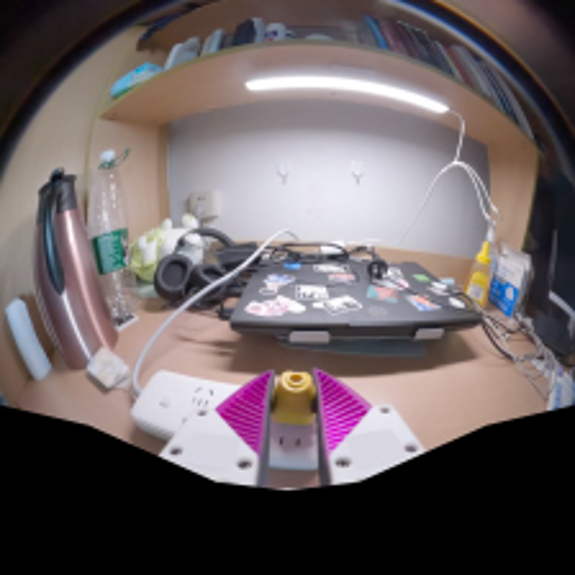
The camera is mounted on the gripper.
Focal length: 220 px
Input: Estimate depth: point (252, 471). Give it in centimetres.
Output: 5.6 cm
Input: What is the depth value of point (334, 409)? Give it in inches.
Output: 3.9 in
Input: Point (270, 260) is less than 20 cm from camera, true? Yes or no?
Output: no
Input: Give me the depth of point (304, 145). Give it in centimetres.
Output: 56.3 cm
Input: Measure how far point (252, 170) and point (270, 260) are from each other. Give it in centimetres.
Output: 34.6 cm
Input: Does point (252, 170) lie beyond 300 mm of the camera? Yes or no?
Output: yes
